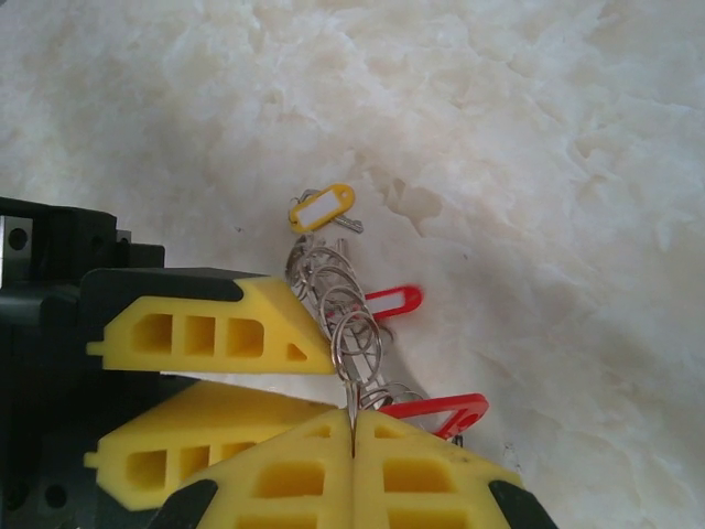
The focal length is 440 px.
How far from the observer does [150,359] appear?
10.9cm

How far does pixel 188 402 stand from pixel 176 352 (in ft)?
0.12

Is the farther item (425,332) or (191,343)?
(425,332)

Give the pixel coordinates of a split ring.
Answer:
(355, 380)

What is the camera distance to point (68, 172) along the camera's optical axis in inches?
15.02

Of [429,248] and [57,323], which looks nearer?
[57,323]

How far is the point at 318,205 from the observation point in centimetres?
30.0

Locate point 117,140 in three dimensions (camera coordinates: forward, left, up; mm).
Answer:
(376, 206, 112)

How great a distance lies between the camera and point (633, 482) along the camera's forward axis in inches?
8.48

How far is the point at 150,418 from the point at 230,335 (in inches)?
1.46

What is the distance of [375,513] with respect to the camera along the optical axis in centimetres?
5.7

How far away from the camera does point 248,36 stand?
366 mm

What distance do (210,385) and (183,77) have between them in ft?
1.04

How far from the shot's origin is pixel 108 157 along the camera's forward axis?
37.3cm

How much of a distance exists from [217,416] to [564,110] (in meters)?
0.27

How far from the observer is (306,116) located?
0.33m

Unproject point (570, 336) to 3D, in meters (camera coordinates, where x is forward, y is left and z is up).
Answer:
(0.241, -0.121, -0.038)

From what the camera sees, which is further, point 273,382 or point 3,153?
point 3,153
